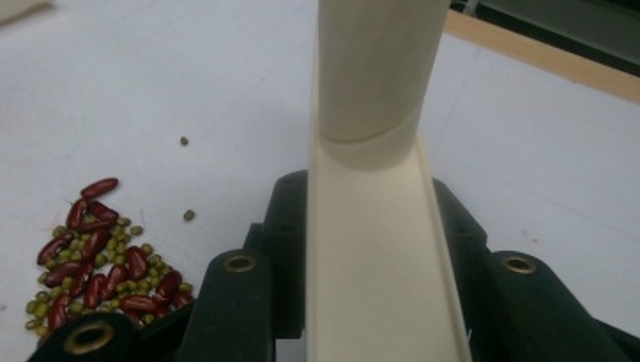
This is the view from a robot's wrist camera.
Determine the distance from the block at pixel (382,279) to the point at (259,122). Report lengths in inches. Round it.
Answer: 7
Compute the depth of the point at (259,122) in camera coordinates. Report lengths in inches. Round it.
Answer: 9
Hey, which is nearer the camera, the point at (34,173) or the block at pixel (382,279)?
Answer: block at pixel (382,279)
Between the point at (257,7) and the point at (497,320), which is at greater depth?
Answer: point at (257,7)
From the point at (497,320), how far is the point at (257,7) (inches)? Round it.
Answer: 12
Seen from the camera, which is farther off, the point at (329,193) or the point at (502,318)?
Answer: point at (329,193)
Could you tell me how far apart the point at (329,193) and the point at (552,299) really are (inches)? Round it.
Answer: 2
